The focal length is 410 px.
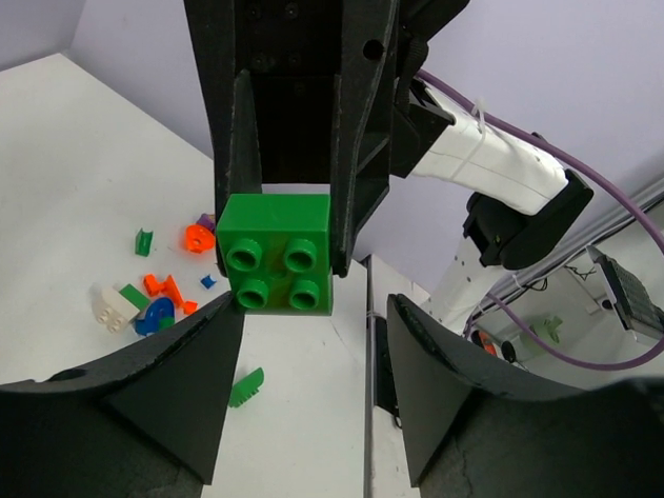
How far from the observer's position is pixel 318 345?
657 mm

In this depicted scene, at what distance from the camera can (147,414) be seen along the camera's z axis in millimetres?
74

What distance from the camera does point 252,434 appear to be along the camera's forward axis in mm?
484

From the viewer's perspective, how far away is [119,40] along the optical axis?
705mm

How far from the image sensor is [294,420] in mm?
535

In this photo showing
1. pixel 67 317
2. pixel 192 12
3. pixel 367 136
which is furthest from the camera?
pixel 67 317

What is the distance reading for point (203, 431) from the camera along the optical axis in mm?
105

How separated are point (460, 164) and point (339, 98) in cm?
23.1

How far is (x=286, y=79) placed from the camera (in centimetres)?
17.3

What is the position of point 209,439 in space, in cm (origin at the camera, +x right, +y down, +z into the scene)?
(-3.3, 5.2, 11.0)

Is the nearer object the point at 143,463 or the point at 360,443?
the point at 143,463

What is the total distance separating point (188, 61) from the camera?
0.72m

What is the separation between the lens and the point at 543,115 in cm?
72.1

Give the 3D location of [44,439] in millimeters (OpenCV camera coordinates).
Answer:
(-37, 25, 52)

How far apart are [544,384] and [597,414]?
3.5cm

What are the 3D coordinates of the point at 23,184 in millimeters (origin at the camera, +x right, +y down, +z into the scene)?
(-372, -77, 490)

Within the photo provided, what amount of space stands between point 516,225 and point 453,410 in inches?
16.16

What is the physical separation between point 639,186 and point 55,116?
1.02 metres

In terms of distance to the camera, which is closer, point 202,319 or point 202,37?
point 202,319

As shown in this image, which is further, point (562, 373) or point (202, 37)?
point (562, 373)

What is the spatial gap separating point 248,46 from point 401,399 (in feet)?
0.47

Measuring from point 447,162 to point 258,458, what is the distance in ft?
1.26

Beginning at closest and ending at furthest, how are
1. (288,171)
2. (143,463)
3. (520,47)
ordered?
(143,463)
(288,171)
(520,47)
